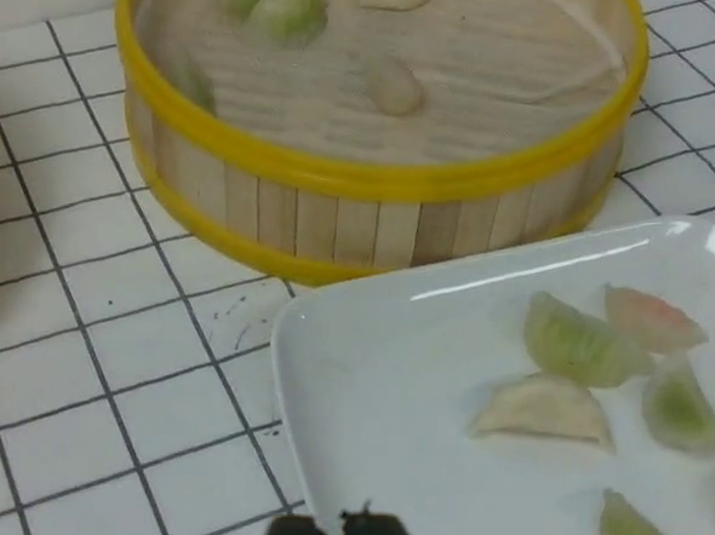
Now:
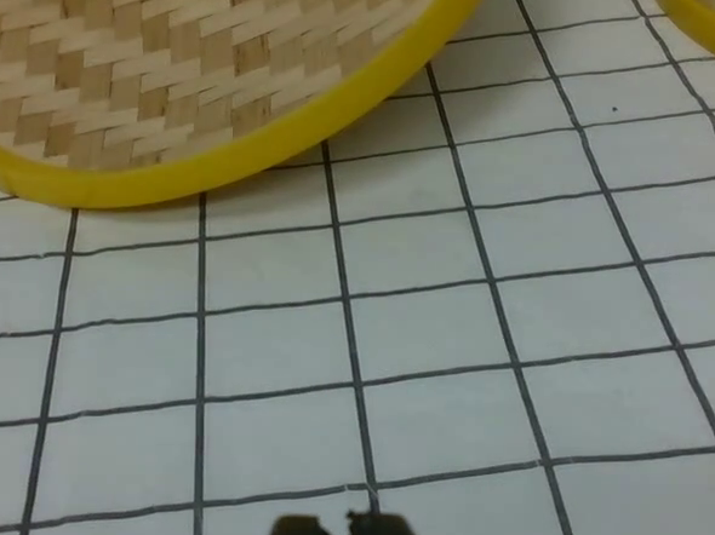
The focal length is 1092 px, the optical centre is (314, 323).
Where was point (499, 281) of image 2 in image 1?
[27, 507]
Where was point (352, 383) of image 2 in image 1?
out of view
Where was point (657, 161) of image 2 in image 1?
[148, 356]
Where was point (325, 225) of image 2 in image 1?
out of view
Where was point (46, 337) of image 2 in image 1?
out of view
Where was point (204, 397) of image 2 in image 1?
out of view
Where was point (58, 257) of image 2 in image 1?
out of view
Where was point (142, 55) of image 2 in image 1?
out of view
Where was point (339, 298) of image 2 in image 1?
out of view
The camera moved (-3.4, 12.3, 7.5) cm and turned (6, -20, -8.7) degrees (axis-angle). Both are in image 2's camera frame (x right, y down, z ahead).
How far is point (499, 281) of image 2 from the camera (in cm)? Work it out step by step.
In image 1: (27, 507)
Lens distortion: small
Corrected for the turn = (27, 507) rotated by (-6, 20, 8.7) degrees = (379, 603)
Disparity in y = 603 - 281 = 322 px
Pixels from centre = 603 - 323 = 280 px
Depth = (focal length * move down - pixels from centre * move ahead) / disparity = (1092 * 12.3 - 280 * 7.5) / 322 = (13431.6 - 2100) / 322 = 11331.6 / 322 = 35.2 cm
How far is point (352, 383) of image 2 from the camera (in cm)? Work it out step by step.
In image 1: out of view, so can't triangulate
Depth by eye: about 32.5 cm
